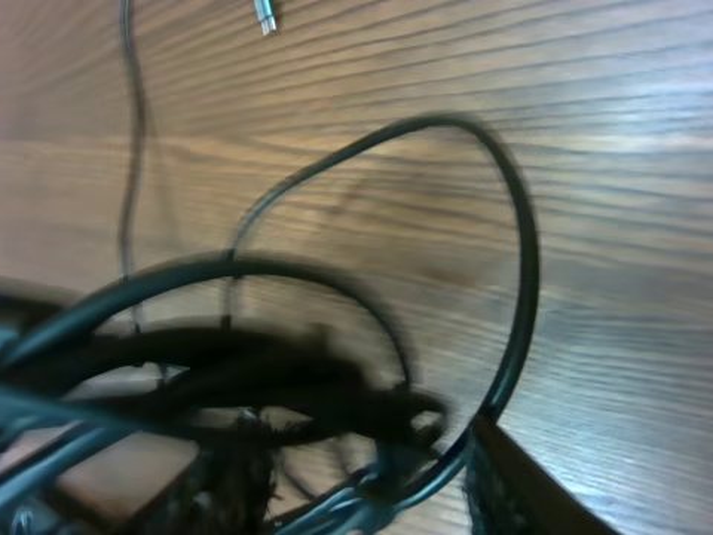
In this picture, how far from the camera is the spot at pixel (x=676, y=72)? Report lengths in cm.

Depth: 17.4cm.

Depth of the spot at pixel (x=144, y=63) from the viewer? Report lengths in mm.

I'd estimate 334mm.

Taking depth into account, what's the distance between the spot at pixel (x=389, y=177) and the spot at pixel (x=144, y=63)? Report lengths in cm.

About 20.6cm, straight-line.

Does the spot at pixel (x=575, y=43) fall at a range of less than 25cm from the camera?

yes

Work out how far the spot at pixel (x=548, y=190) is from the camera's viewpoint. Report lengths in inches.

8.1in.

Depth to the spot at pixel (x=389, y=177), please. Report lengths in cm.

About 24.8cm.

